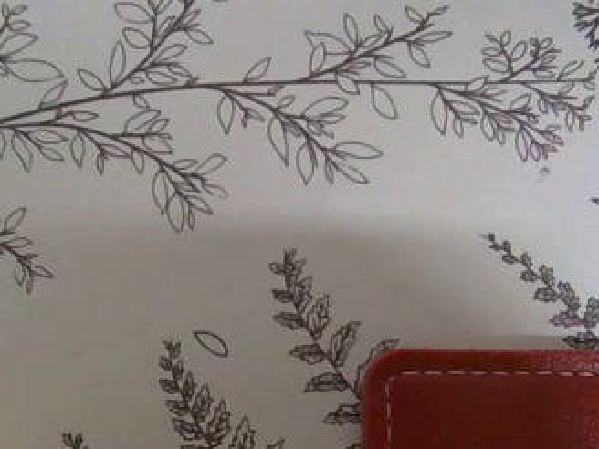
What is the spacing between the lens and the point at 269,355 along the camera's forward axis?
0.10 meters

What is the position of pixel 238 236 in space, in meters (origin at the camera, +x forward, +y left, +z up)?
(0.097, 0.008, -0.002)

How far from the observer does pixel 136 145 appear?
0.10 metres

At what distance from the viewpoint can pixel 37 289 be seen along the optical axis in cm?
9.5

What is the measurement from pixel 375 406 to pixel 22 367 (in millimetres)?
47

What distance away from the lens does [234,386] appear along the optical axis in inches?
3.72

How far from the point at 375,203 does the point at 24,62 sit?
2.04 inches

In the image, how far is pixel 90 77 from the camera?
3.89 inches

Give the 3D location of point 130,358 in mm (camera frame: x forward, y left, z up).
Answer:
(94, 23, -18)

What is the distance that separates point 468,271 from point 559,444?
0.03m

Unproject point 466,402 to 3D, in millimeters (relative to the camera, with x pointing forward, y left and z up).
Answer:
(93, -22, -24)

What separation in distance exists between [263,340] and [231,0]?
4.7 cm

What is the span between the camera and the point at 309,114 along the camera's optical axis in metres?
0.10

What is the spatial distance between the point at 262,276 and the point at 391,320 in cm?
1.9

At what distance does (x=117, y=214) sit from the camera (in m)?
0.10

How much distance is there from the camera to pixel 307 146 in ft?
0.33

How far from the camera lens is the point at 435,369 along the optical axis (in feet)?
0.31

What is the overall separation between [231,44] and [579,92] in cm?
4.9
